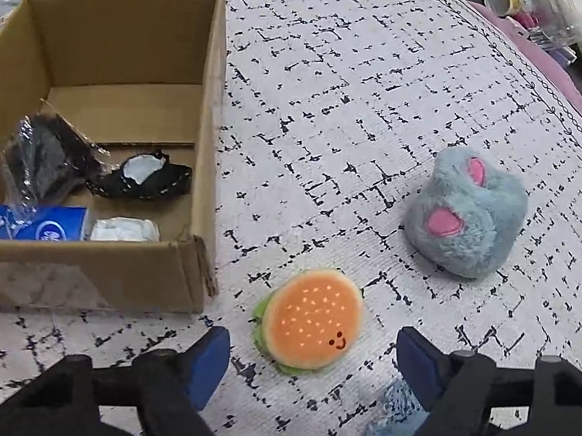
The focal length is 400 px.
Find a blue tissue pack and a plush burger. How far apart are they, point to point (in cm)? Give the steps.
Blue tissue pack: pixel (37, 226), depth ≈ 18.9 cm
Plush burger: pixel (309, 317), depth ≈ 20.1 cm
Gap across the image ≈ 16.5 cm
Depth gap = 20.1 - 18.9 = 1.2 cm
Straight-line distance = sqrt(gap across the image^2 + depth gap^2) = sqrt(16.5^2 + 1.2^2) = 16.5 cm
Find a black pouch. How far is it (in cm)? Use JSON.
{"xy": [143, 174], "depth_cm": 22.2}
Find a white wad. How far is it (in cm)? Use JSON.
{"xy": [120, 229], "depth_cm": 19.7}
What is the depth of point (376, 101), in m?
0.34
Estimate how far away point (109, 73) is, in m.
0.27
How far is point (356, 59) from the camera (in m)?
0.36
